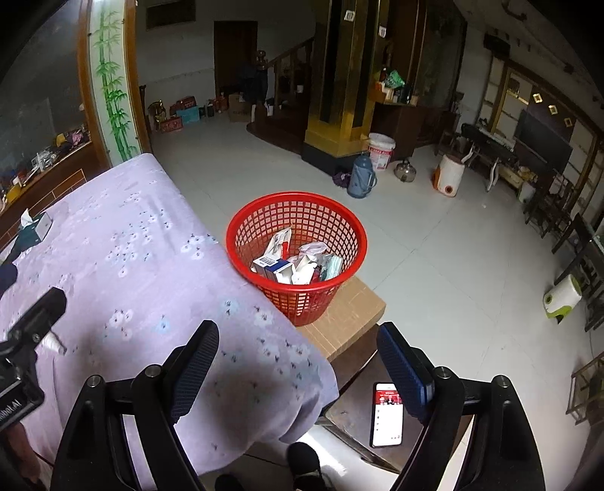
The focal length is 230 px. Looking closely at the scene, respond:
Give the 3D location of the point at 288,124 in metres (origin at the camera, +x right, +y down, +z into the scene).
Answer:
(-0.115, -1.646, 2.452)

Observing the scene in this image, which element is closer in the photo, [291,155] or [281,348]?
[281,348]

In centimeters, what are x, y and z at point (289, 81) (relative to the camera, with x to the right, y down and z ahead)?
(-11.9, -255.6, 258.5)

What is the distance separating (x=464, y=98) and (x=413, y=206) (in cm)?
367.8

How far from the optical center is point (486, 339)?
102.7 cm

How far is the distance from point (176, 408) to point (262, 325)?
7.91 inches

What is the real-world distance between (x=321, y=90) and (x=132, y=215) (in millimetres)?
1886

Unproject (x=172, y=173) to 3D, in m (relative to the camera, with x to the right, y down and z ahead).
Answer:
(-1.310, -0.913, 2.045)

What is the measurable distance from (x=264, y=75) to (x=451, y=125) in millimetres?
3518

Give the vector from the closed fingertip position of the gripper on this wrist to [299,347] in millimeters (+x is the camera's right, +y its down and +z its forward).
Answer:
(1, 60, 118)

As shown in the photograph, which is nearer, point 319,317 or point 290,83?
point 319,317

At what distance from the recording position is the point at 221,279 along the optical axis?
30.2cm

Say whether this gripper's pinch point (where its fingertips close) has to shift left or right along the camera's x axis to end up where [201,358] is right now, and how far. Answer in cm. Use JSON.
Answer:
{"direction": "left", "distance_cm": 4.3}

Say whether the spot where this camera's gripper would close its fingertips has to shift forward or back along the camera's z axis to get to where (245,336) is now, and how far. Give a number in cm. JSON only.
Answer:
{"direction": "forward", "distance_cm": 11.8}

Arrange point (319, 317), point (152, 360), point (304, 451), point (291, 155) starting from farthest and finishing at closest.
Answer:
point (291, 155), point (304, 451), point (319, 317), point (152, 360)

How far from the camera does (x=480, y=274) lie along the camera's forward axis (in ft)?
4.472

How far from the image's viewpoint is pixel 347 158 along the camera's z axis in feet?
6.374

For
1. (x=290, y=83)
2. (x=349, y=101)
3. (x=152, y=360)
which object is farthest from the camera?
(x=290, y=83)

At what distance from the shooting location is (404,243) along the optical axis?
4.961ft

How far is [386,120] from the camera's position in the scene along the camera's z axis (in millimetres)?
1990

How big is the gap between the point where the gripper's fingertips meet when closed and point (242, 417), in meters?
0.147

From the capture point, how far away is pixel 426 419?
5.7 centimetres

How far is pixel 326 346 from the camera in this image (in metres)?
0.412

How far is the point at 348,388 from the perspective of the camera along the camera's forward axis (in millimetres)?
466

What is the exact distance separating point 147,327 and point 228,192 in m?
1.721

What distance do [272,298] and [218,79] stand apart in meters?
5.022

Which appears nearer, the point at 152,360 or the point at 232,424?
the point at 232,424
